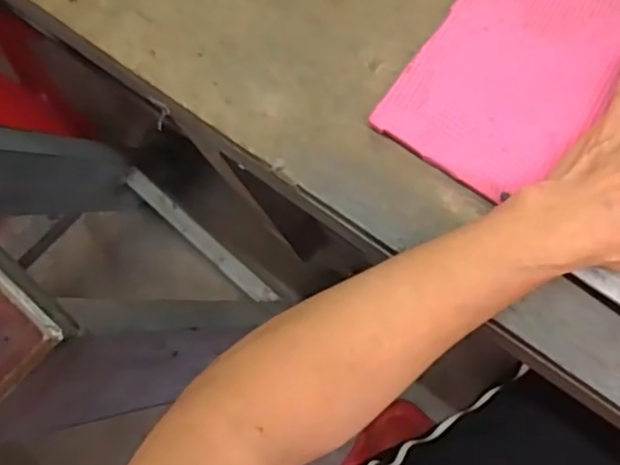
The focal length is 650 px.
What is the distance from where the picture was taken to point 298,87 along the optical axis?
42.8 cm

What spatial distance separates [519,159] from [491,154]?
18mm

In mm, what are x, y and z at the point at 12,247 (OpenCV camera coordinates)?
(-448, 15, 1065)

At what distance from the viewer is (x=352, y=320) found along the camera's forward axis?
13.48 inches

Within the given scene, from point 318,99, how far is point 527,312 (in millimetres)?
187

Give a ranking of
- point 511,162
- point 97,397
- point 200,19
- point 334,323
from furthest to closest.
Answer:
point 97,397 > point 200,19 > point 511,162 > point 334,323

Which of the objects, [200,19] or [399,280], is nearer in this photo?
[399,280]

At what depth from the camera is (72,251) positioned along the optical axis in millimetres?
1130

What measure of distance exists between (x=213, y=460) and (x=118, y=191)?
0.773m

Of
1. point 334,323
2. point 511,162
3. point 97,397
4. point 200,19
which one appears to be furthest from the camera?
point 97,397

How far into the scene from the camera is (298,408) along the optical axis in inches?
13.31

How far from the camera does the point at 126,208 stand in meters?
1.075

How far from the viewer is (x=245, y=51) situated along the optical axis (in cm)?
43.7

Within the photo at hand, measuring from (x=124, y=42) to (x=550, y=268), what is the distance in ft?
1.020

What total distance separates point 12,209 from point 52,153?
0.122 meters

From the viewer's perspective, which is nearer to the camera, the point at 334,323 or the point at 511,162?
the point at 334,323

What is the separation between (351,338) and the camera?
0.336 metres

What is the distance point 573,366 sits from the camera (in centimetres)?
37.5

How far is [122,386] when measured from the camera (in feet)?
2.040

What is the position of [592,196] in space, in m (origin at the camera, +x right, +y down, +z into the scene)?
(0.153, -0.020, 0.339)

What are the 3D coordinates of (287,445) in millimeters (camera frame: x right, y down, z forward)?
(-9, 102, 339)

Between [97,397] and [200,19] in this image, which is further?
[97,397]

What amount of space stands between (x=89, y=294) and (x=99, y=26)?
0.734 metres
